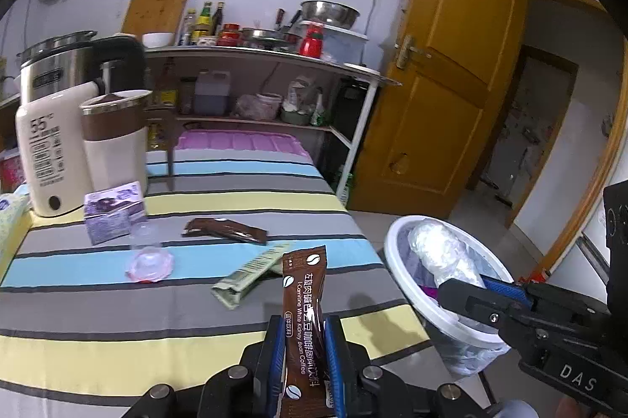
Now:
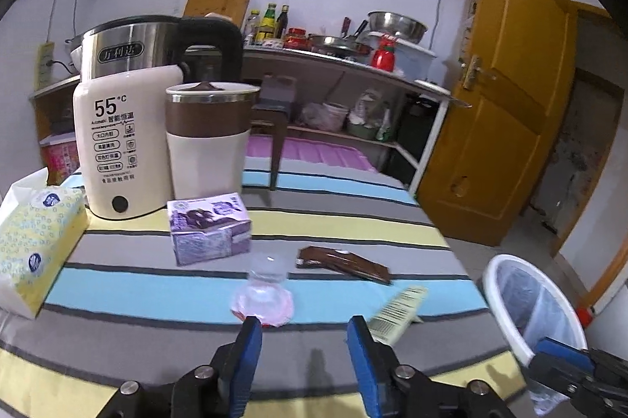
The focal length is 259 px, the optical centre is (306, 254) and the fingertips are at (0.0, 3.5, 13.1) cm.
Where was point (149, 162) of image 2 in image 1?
[74, 165]
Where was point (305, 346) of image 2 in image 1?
[177, 297]
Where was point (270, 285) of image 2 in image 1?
[157, 251]
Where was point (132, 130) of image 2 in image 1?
[59, 140]
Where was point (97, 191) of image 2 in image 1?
[37, 195]
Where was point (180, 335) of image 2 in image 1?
[89, 295]
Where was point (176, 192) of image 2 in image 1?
[94, 187]
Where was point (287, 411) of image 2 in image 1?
[156, 348]
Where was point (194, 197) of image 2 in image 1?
[105, 189]
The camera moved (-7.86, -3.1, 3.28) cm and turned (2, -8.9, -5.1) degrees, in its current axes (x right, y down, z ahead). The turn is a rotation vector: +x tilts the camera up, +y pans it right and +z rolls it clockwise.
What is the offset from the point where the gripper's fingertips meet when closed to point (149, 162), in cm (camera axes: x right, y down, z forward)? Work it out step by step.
Same point in image 1: (74, 165)
Lens distortion: too large to triangulate
Depth by eye ~ 21.6 cm
Right of the camera ~ -15.9 cm
Down from the camera ~ -9.4 cm
From the fingertips = (right, down, depth) - fingertips = (-15.9, -9.4, 21.6) - (0.0, 3.5, 13.1) = (-15.9, -12.9, 8.5) cm
Between the fingers? no
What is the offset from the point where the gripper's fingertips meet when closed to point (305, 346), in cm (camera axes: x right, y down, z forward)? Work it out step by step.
Same point in image 1: (177, 297)
Lens distortion: too large to triangulate
Depth by eye ~ 17.5 cm
Right of the camera ~ -0.1 cm
Down from the camera ~ 6.5 cm
From the fingertips = (right, down, depth) - fingertips = (-0.1, 6.5, 17.5) - (0.0, 3.5, 13.1) = (-0.1, 3.0, 4.4) cm
Between the fingers? no
